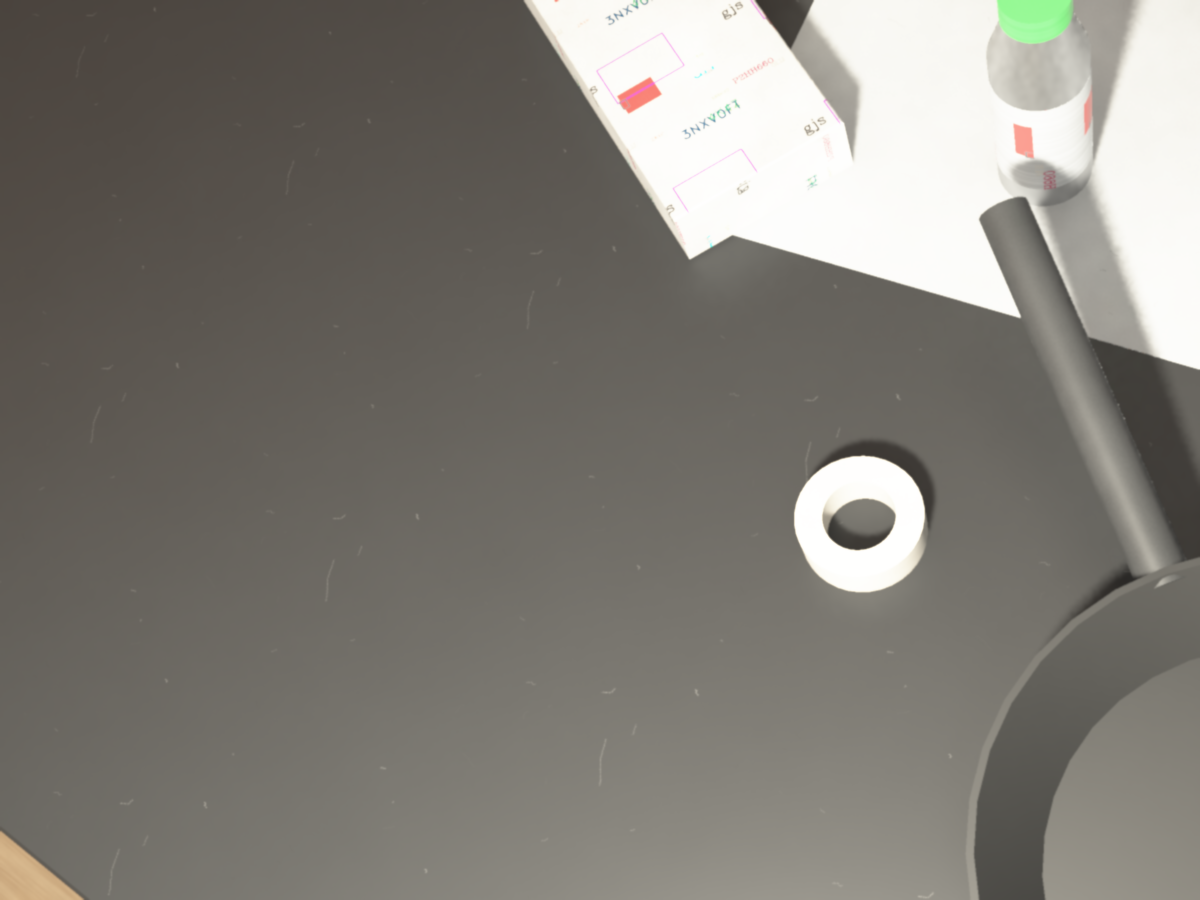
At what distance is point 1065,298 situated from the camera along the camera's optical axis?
78.5 centimetres

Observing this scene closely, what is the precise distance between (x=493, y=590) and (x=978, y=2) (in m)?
0.370

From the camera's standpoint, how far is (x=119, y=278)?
3.239 ft

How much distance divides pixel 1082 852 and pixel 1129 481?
14.8cm

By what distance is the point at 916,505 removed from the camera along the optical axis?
81.2 cm

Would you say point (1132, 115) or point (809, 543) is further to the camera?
point (1132, 115)

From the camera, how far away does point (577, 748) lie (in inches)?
32.46

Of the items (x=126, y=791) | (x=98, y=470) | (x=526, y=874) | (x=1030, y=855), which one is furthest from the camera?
(x=98, y=470)

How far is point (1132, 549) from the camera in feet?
2.481

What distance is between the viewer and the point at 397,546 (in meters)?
0.885

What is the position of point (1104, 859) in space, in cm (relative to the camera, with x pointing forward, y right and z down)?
(74.9, 19.8, 16.1)

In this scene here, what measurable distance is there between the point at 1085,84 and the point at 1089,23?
117mm

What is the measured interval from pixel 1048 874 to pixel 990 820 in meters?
0.041

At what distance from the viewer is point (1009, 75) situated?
794mm

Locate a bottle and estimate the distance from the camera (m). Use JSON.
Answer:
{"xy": [1041, 100], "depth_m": 0.799}

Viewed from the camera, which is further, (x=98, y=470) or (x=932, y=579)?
(x=98, y=470)

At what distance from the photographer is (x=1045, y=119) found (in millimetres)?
811

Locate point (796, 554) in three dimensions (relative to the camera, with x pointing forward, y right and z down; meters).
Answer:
(0.836, 0.086, 0.046)
